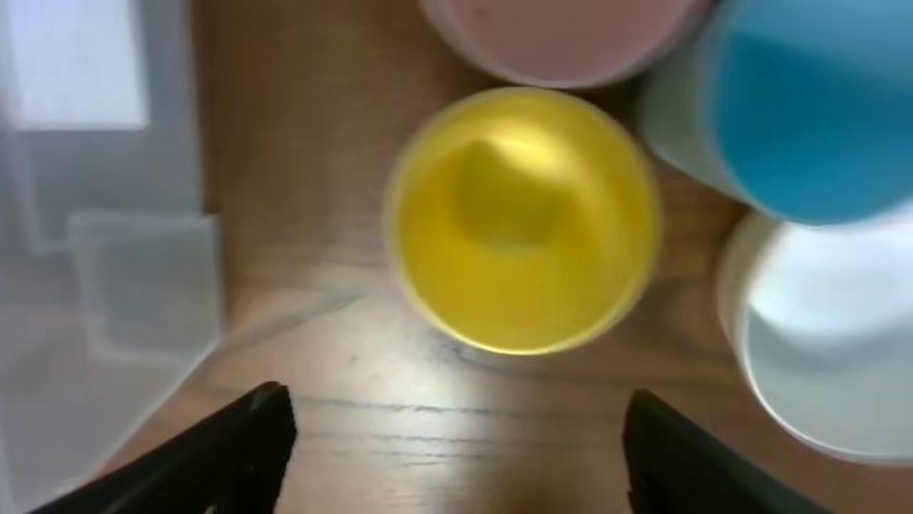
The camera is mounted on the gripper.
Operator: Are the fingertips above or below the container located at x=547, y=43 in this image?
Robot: below
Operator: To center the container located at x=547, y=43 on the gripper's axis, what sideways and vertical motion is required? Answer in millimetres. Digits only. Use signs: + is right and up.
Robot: [25, 71]
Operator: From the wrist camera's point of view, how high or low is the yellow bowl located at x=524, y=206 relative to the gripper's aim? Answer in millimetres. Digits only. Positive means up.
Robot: 4
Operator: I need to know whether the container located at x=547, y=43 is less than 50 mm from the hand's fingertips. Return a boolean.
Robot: false
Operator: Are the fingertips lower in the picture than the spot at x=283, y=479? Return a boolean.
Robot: false
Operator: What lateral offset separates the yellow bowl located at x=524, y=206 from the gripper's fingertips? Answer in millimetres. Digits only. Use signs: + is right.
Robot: 32
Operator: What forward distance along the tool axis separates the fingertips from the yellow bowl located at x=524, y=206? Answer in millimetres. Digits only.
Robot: 128
